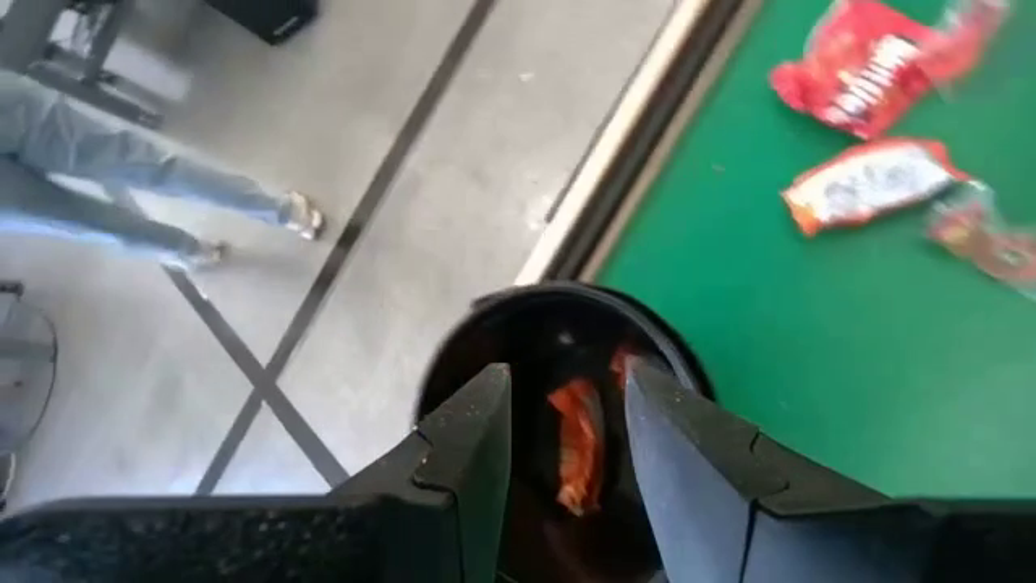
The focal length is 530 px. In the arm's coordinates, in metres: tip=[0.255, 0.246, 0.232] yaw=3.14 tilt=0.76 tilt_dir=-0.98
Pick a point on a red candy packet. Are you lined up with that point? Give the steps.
Red candy packet: pixel (879, 57)
Going straight down, the gripper lands at: (727, 419)
Gap right in the image ≈ 0.106 m
Gap up in the image ≈ 0.198 m
Image right, in the arm's axes = (cos(yaw), sin(yaw)) = (cos(3.14), sin(3.14)) = (-1.000, 0.002)
Image up, in the arm's axes = (-sin(yaw), cos(yaw)) = (-0.002, -1.000)
Move = gap right · image right + gap up · image up = 0.106 · (-1.000, 0.002) + 0.198 · (-0.002, -1.000) = (-0.106, -0.198) m
New position = tip + move = (0.255, 0.246) + (-0.106, -0.198) = (0.149, 0.048) m
Distance to move = √((-0.106)² + (-0.198)²) = 0.225 m
Lined up (within 0.02 m)? 0.225 ≥ 0.02, so no
